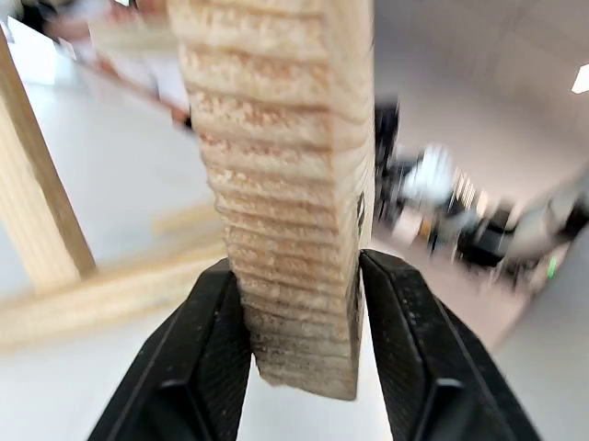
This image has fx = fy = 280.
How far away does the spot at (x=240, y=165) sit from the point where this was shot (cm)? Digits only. 6.0
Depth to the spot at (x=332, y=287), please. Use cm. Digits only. 6.7
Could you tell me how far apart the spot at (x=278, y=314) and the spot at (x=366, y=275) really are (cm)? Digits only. 2.7
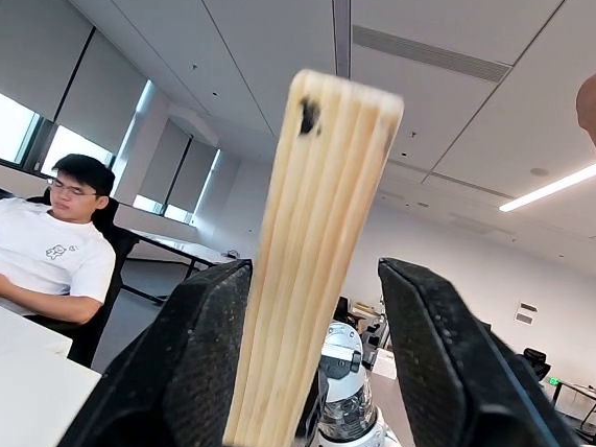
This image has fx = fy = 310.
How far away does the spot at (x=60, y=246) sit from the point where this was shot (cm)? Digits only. 108.3
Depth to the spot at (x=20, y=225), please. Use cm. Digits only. 107.3
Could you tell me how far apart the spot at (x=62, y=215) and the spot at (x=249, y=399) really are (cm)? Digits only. 124.3
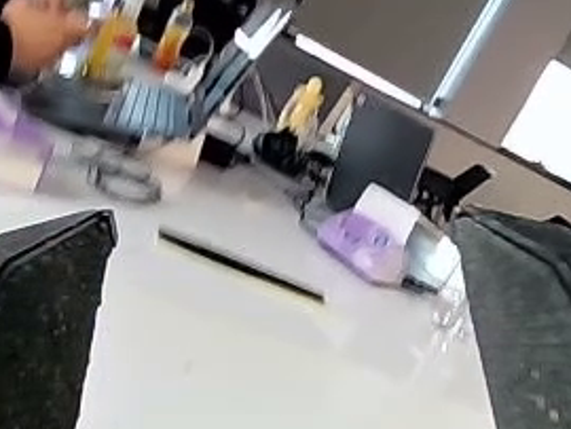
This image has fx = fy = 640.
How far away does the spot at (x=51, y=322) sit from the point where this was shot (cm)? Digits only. 8.0
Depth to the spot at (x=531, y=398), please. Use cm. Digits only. 7.6
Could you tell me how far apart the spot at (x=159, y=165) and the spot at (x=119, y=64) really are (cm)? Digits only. 31.8
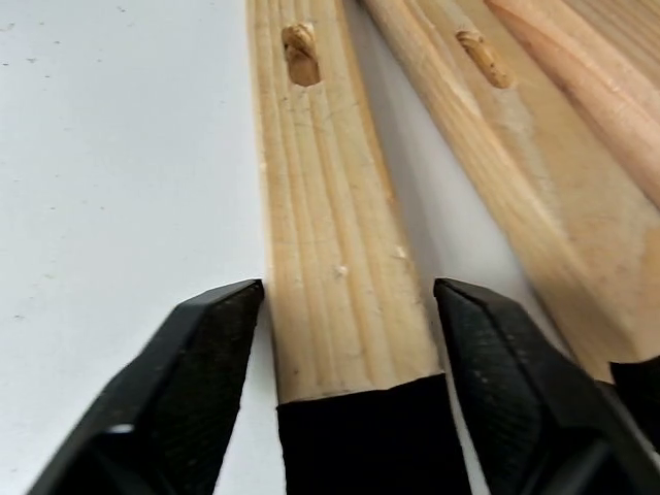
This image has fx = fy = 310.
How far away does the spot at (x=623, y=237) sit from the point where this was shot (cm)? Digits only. 8.9
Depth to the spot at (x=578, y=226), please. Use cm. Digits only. 9.0
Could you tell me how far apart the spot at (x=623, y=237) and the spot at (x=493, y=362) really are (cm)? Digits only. 6.3
